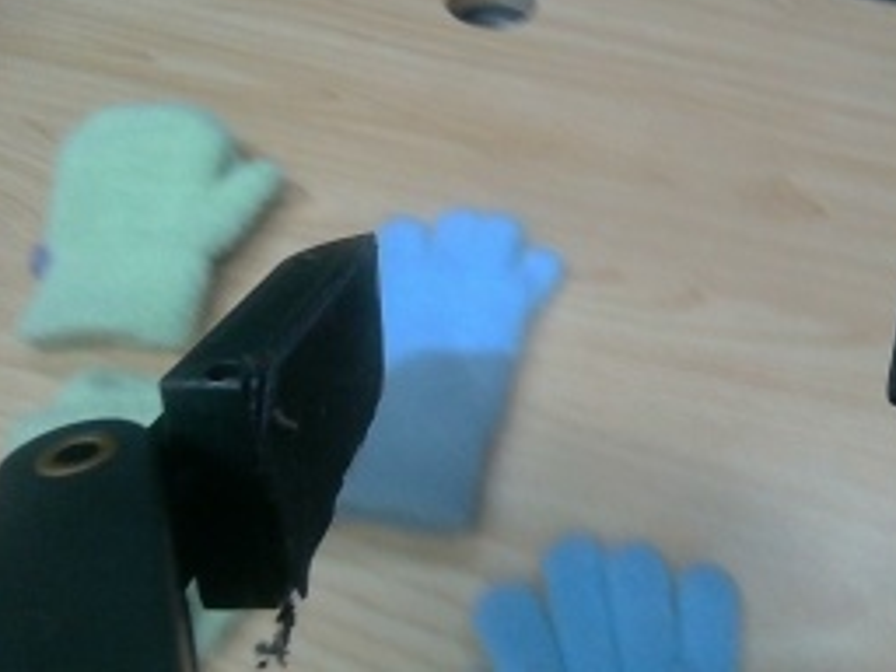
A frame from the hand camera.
From the camera's view, which way should the glove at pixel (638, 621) be slid if it is meant to get closer to the plain green mitten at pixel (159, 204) sideways: left or right? -> Left
After applying np.flipud to the image, which would appear higher, the glove or the plain green mitten? -> The glove
Suppose the plain green mitten slid a tiny bit right within the picture. Would its on-screen distance from the glove grow? -> No
